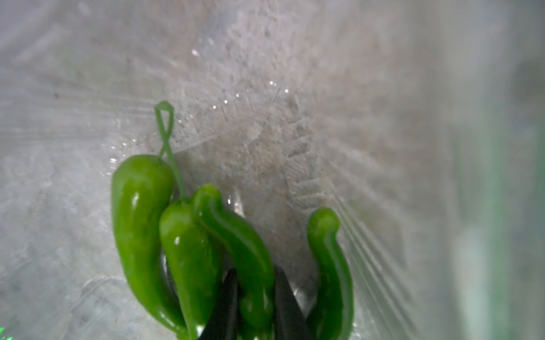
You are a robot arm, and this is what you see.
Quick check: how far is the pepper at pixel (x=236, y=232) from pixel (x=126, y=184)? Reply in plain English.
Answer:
Just about 4.9cm.
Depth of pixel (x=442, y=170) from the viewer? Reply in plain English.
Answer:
The depth is 7.5cm.
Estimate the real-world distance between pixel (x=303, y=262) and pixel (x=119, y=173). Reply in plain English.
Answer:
Around 9.2cm.
